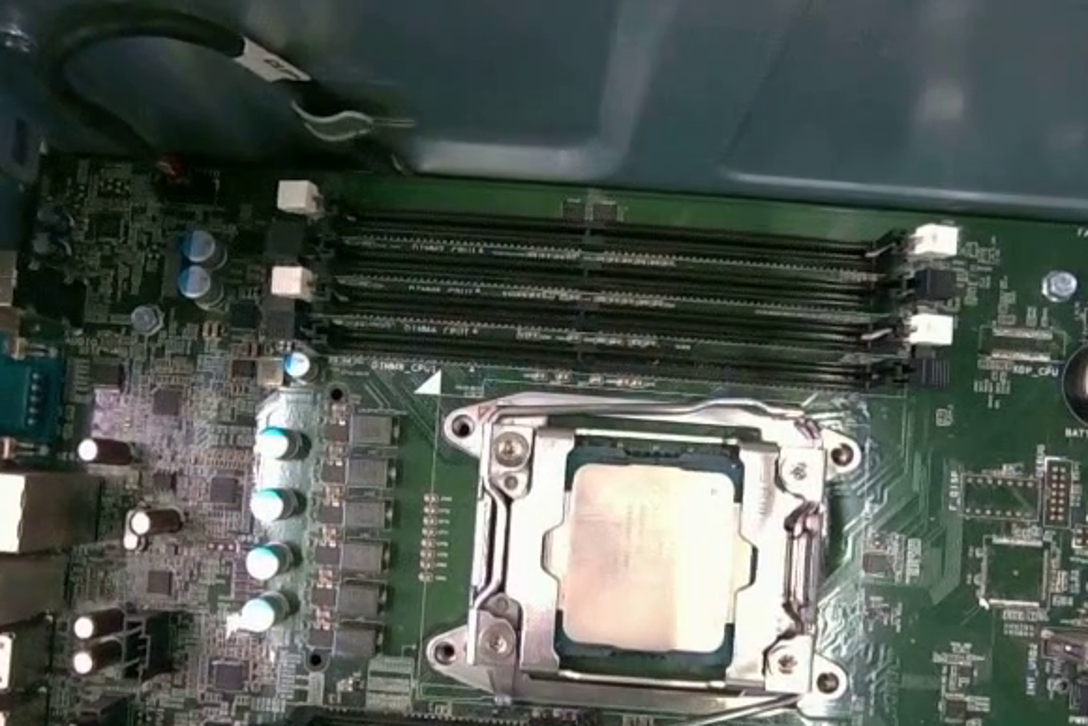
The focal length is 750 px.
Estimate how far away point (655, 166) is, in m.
0.176
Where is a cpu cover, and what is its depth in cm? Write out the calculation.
Location: (513, 543)
Opposite edges: (476, 540), (818, 565)
Size in the image = √((818 − 476)² + (565 − 540)²) = 343 px
True size ≈ 8.2 cm
Depth = focal length × true size / size in the image = 750 × 8.2 / 343 = 17.9 cm
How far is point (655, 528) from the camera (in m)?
0.175
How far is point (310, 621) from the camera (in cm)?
18.3
